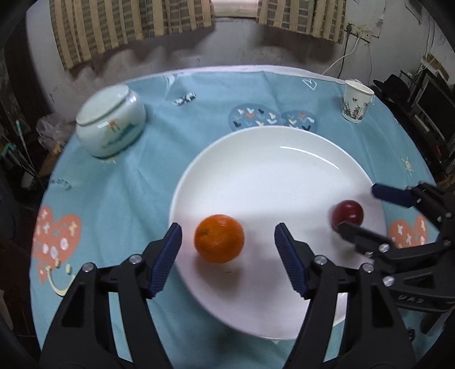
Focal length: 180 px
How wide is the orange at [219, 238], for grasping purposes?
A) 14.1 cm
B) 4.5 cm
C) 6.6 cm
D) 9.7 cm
B
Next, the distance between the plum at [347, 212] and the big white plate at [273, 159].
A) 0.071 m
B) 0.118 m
B
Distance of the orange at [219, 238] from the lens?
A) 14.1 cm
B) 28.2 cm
A
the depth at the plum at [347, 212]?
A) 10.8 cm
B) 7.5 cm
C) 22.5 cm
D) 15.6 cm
D
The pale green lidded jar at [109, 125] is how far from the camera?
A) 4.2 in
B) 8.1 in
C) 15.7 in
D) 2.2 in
B
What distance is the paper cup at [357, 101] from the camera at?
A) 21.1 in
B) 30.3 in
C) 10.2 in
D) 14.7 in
C
